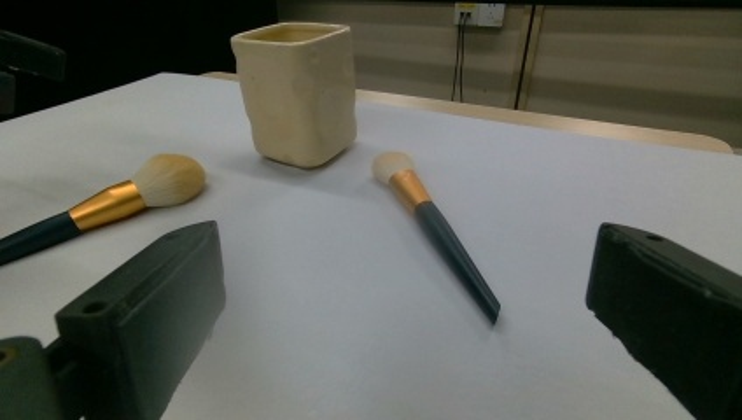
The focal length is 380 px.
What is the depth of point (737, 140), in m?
1.226
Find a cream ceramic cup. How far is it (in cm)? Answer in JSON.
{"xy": [293, 56], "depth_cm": 28.0}
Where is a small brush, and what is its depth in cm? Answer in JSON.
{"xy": [392, 167], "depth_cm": 30.7}
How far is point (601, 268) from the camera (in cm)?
8.5
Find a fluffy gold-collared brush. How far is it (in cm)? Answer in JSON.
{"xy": [168, 179], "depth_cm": 29.2}
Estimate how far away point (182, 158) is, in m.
0.309
